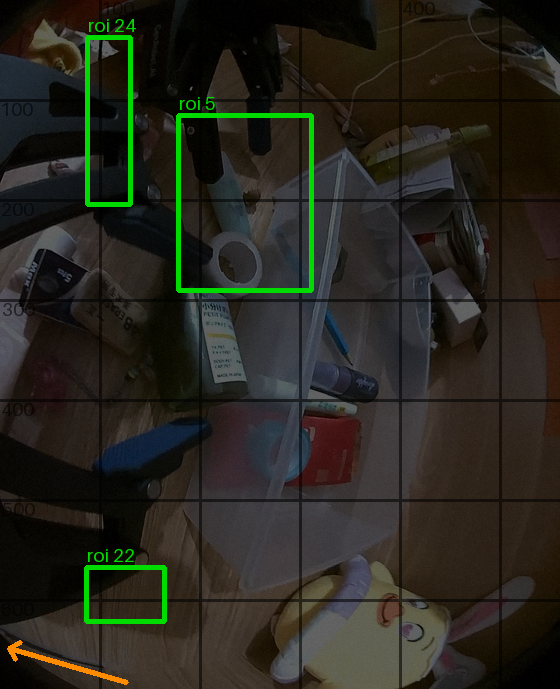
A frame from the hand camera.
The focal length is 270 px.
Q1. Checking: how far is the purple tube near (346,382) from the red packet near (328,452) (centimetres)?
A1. 5.7cm

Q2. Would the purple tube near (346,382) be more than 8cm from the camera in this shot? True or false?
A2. true

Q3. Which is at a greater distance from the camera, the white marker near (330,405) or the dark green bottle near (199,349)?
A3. the white marker

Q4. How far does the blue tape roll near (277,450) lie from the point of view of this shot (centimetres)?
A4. 9.5cm

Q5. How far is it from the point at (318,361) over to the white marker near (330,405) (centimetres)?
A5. 3.5cm

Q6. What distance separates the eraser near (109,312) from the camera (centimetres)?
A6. 10.2cm

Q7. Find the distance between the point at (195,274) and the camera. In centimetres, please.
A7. 12.7cm

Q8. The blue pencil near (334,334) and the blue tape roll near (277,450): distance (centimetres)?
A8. 14.9cm

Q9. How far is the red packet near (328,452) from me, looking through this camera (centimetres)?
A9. 18.6cm

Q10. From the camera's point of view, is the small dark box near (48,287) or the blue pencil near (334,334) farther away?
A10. the blue pencil

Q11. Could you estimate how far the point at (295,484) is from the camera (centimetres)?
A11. 17.3cm

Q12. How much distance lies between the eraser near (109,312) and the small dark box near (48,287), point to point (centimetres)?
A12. 3.2cm

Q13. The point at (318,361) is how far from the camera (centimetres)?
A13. 19.6cm

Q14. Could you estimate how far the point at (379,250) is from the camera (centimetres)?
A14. 23.0cm

